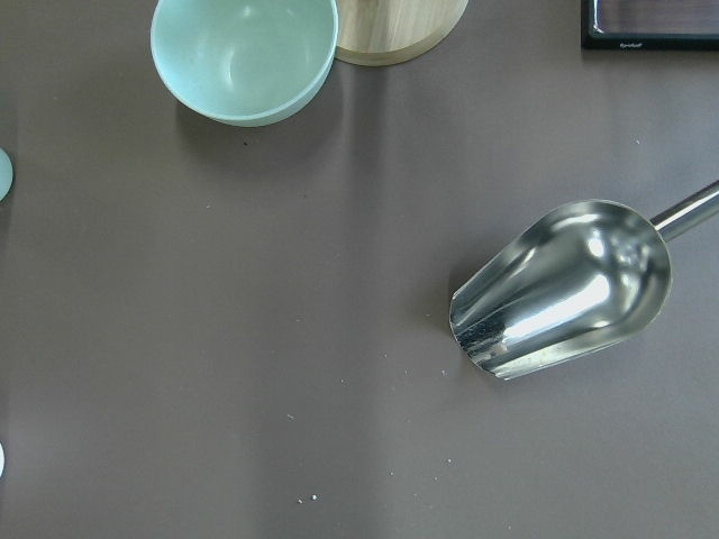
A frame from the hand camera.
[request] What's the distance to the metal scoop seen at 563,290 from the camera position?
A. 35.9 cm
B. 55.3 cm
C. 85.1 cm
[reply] A.
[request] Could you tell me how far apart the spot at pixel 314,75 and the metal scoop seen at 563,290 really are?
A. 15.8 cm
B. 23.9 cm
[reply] B.
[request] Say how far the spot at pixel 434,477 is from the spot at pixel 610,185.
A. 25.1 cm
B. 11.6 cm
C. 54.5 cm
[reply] A.
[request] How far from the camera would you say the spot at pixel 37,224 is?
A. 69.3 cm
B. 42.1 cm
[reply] B.
